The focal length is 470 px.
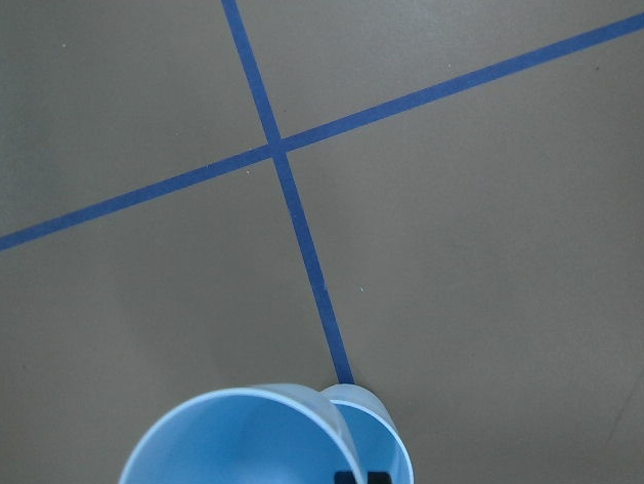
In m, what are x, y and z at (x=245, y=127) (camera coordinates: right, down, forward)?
(-0.055, -0.081, 0.336)

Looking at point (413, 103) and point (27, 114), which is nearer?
point (413, 103)

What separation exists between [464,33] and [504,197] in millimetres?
115

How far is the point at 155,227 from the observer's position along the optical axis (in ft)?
1.116

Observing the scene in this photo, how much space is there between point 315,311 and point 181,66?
0.203 meters

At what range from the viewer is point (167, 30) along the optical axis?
0.348 metres

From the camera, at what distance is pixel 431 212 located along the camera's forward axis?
316 millimetres

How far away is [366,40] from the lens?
0.329 metres

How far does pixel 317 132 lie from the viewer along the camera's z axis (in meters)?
0.329

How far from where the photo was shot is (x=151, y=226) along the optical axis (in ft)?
1.117

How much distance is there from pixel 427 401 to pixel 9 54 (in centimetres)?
40.3

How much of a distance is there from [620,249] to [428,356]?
139mm

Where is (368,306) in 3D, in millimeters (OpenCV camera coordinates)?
(31, 43, 317)

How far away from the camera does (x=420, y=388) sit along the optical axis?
310 millimetres

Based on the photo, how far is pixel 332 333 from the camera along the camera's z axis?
319mm

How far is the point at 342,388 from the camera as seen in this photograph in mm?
304

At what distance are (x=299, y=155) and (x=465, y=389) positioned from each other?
191mm

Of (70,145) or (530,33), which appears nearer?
(530,33)

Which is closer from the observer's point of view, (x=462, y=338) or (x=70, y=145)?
(x=462, y=338)

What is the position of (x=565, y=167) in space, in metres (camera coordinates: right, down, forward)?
(0.158, -0.048, 0.307)

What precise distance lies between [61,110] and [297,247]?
0.686 feet
